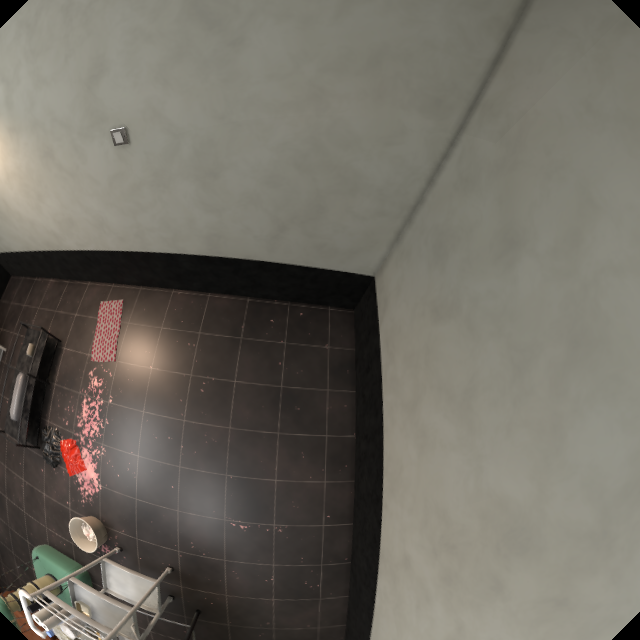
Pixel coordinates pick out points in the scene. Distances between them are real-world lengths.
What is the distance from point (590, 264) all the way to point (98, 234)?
2152 mm

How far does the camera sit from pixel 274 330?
176.9 cm

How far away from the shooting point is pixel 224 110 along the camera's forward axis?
2.219ft

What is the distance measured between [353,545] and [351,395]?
3.357 ft

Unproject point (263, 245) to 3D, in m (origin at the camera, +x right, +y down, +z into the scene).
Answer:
(-0.308, -0.406, 1.359)

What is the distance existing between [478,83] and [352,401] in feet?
5.881

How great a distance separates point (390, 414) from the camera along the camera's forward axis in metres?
1.133

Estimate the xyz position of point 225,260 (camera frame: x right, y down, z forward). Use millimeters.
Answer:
(-566, -357, 1467)

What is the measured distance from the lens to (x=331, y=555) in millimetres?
1159

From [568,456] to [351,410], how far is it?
1401 millimetres

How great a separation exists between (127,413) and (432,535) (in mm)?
1785

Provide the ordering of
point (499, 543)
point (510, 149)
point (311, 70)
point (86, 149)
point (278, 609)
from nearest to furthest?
point (499, 543) → point (510, 149) → point (311, 70) → point (86, 149) → point (278, 609)

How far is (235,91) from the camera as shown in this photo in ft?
2.012

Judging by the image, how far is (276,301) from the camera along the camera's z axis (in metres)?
1.870

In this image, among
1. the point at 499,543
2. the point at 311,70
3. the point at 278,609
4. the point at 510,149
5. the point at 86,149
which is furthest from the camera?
the point at 278,609

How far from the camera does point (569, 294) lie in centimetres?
35.2

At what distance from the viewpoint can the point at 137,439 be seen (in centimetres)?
125.4

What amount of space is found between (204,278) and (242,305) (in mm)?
337

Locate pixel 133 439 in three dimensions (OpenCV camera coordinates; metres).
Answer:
(-1.192, 0.764, 1.246)

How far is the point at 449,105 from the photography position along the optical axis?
613mm

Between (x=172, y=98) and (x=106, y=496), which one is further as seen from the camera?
(x=106, y=496)

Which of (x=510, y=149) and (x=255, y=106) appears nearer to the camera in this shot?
(x=510, y=149)

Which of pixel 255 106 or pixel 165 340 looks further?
pixel 165 340
